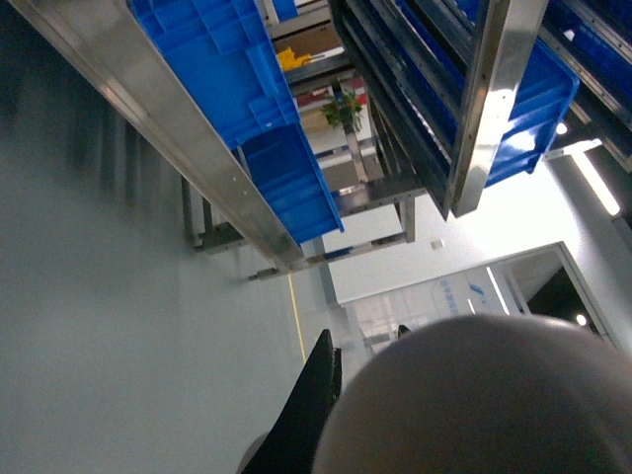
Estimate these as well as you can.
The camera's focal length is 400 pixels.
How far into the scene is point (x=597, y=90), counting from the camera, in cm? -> Roughly 123.9 centimetres.
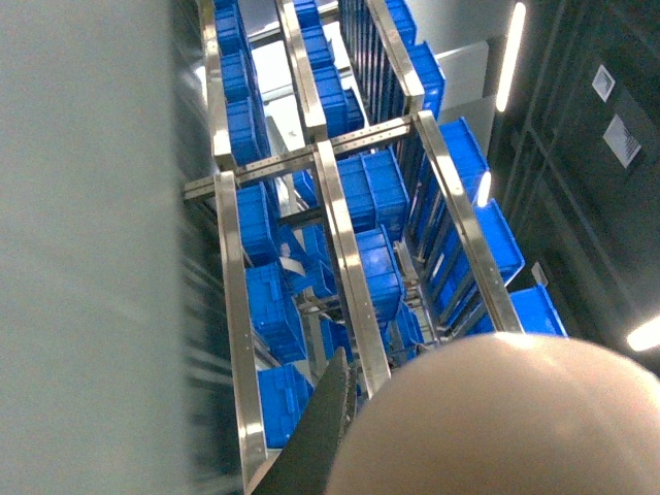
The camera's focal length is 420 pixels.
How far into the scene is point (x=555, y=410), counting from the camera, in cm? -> Roughly 6.3 centimetres.
